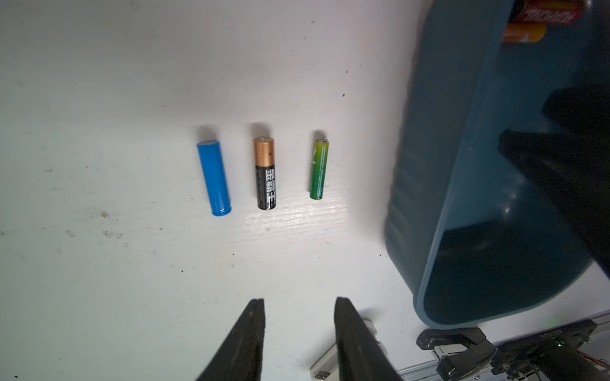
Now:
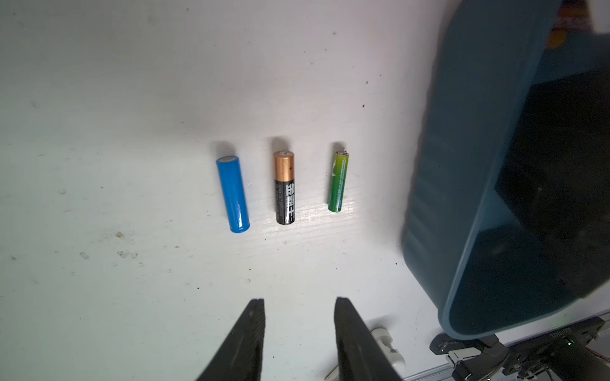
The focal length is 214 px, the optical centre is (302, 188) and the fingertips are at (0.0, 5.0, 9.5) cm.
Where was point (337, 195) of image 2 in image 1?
[317, 183]
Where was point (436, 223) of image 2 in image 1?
[413, 212]
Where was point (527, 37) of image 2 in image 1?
[486, 28]
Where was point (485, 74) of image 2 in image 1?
[455, 64]
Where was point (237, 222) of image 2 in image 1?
[218, 206]
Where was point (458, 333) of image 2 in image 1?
[434, 322]
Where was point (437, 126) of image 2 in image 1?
[415, 117]
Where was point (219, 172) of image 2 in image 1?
[200, 155]
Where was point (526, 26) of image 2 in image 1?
[486, 18]
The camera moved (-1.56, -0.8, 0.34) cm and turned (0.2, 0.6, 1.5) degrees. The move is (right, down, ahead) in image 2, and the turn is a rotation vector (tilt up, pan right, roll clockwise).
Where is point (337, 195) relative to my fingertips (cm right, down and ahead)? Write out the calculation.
Match in image 1: (317, 183)
Lens distortion: small
With the camera's turn undone = (317, 183) rotated by (-0.2, -0.6, -1.5) degrees = (315, 183)
Disparity in x = 315 - 337 = -22 px
Pixels from centre = 315 - 302 = 13 px
Depth = (focal length * move right - pixels from centre * move ahead) / disparity = (214 * (-1.56) - 13 * 0.34) / (-22) = (-333.84 - 4.42) / (-22) = -338.26 / (-22) = 15.4 cm
Right of the camera = (x - centre x) * depth / focal length = (337 - 302) * 15.4 / 214 = 2.5 cm
Down from the camera = (y - centre y) * depth / focal length = (195 - 188) * 15.4 / 214 = 0.5 cm
Offset = (right, down, depth) - fingertips = (2.5, 0.5, 15.4) - (0.0, 5.0, 9.5) = (2.5, -4.5, 5.9) cm
Between the fingers? no
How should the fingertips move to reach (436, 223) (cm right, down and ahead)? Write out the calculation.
Match in image 1: (413, 212)
Lens distortion: small
With the camera's turn undone = (413, 212) rotated by (-0.2, -0.6, -1.5) degrees = (411, 210)
Disparity in x = 411 - 436 = -25 px
Pixels from centre = 411 - 302 = 109 px
Depth = (focal length * move right - pixels from centre * move ahead) / disparity = (214 * (-1.56) - 109 * 0.34) / (-25) = (-333.84 - 37.06) / (-25) = -370.9 / (-25) = 14.8 cm
Right of the camera = (x - centre x) * depth / focal length = (436 - 302) * 14.8 / 214 = 9.3 cm
Down from the camera = (y - centre y) * depth / focal length = (223 - 188) * 14.8 / 214 = 2.4 cm
Offset = (right, down, depth) - fingertips = (9.3, 2.4, 14.8) - (0.0, 5.0, 9.5) = (9.3, -2.6, 5.3) cm
Between the fingers? no
